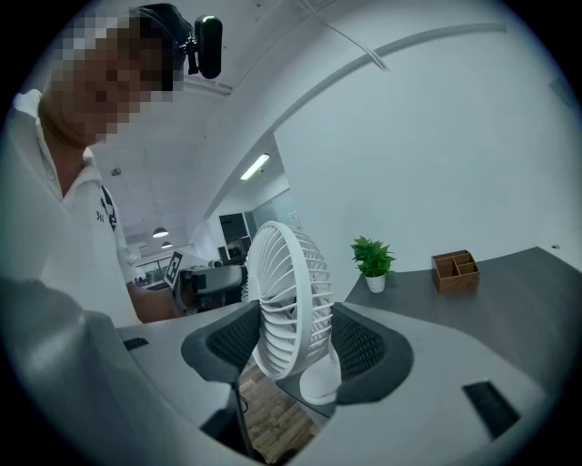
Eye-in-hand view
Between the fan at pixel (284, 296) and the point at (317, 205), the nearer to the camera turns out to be the fan at pixel (284, 296).
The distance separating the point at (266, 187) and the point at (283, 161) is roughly 293 cm.
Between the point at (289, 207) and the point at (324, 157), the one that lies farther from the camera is the point at (289, 207).
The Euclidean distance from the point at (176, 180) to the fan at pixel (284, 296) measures 455 cm.
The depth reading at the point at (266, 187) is 385 cm.
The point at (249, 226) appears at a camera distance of 456 cm.
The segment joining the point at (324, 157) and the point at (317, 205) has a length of 35 cm.
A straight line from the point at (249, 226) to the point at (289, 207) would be 178 cm long.
